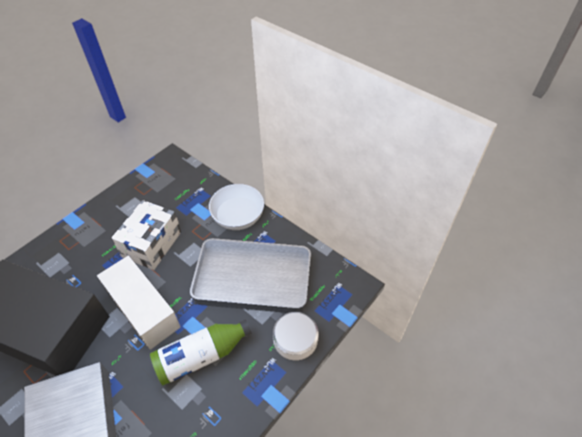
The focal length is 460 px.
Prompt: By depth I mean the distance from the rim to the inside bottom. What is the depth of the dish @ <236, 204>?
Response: 3 centimeters.

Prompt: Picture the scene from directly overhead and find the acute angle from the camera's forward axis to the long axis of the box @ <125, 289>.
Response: 41 deg.

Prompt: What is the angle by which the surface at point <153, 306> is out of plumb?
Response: 90 deg.

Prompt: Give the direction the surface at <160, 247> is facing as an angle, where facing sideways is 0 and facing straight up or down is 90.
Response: 0 deg.

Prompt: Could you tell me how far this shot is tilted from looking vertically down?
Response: 38 deg.

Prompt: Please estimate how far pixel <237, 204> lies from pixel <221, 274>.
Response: 19 centimeters.

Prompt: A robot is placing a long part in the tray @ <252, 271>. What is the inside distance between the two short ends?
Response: 23 centimeters.

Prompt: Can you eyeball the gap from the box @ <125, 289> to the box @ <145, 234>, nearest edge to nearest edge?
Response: 2 centimeters.

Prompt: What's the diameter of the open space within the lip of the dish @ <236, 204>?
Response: 12 centimeters.

